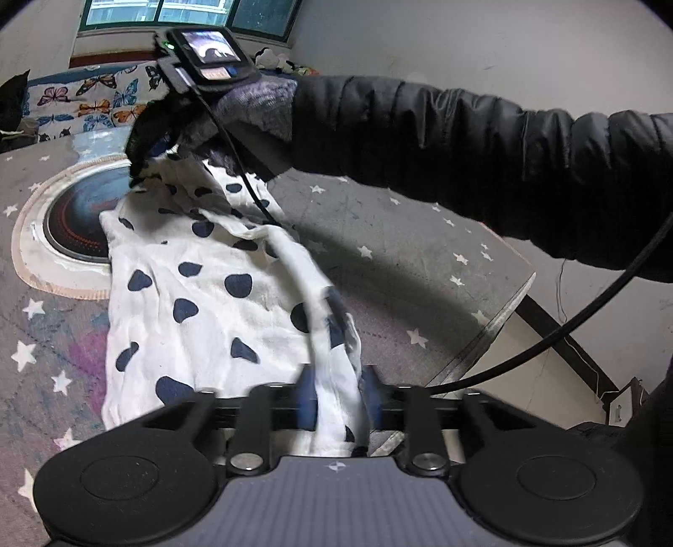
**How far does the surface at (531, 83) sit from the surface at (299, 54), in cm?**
~209.5 centimeters

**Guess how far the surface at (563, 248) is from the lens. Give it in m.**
~0.212 meters

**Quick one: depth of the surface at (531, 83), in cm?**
~121.1 centimeters

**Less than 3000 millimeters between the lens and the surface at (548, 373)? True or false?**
True

